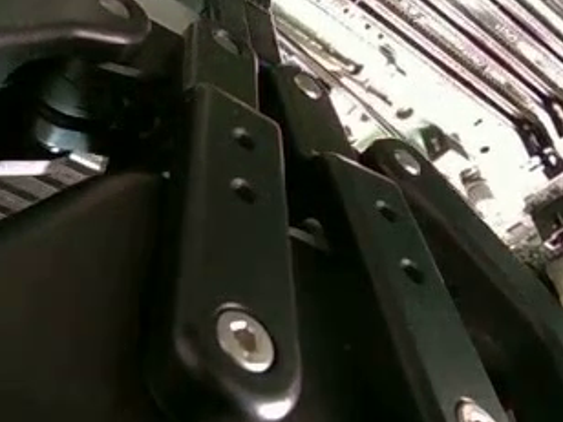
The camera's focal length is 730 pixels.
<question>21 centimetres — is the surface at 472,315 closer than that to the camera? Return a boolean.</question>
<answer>true</answer>
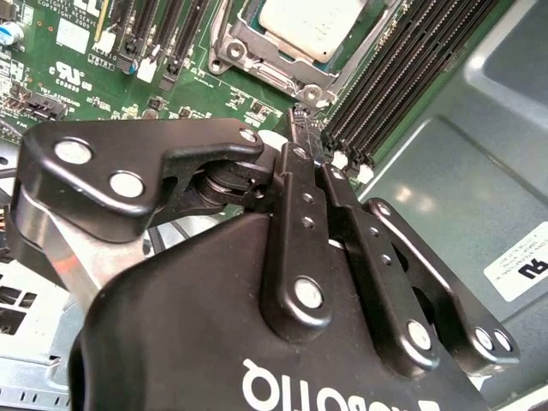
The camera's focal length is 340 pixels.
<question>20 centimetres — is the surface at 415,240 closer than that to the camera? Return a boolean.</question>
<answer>true</answer>
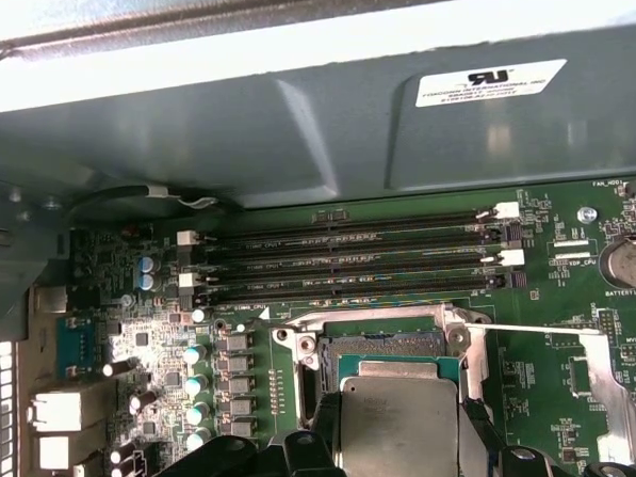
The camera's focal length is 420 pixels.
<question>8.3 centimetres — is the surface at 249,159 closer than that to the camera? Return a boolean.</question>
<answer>false</answer>
